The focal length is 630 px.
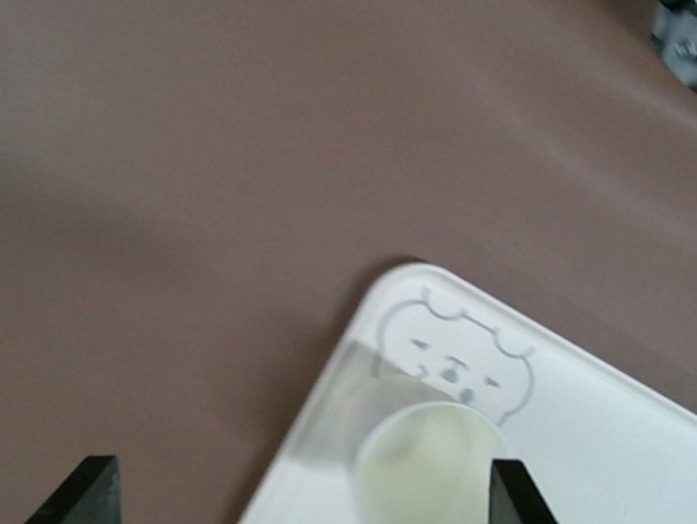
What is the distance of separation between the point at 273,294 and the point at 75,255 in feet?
0.343

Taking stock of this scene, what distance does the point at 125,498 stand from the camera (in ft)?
1.117

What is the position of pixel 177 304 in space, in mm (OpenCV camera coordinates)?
(-92, 22, 335)

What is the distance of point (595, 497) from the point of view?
1.276ft

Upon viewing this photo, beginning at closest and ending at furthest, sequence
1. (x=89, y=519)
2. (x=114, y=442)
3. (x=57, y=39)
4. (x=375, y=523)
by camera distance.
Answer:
1. (x=89, y=519)
2. (x=375, y=523)
3. (x=57, y=39)
4. (x=114, y=442)

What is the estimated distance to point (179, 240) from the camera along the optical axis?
332mm

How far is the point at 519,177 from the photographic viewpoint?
14.30 inches

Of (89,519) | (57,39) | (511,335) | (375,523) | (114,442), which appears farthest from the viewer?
(511,335)

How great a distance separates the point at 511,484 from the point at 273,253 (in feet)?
0.738

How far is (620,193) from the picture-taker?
37.5cm

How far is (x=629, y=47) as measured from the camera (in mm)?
367

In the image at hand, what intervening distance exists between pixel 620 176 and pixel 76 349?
1.060 ft

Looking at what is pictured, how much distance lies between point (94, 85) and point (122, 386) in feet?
0.518

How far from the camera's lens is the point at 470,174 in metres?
0.358

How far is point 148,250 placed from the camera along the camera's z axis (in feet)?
1.083

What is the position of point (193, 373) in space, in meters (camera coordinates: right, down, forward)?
(-0.084, 0.061, 0.341)

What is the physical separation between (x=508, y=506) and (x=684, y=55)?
33.8 cm

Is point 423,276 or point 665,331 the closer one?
point 423,276

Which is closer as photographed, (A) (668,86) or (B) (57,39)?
(B) (57,39)

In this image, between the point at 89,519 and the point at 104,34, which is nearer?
the point at 89,519

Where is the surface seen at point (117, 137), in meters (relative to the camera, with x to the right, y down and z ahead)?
(-0.119, -0.064, 0.321)

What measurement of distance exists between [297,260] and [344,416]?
0.091 metres

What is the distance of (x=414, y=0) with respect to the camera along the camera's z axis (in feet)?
1.122
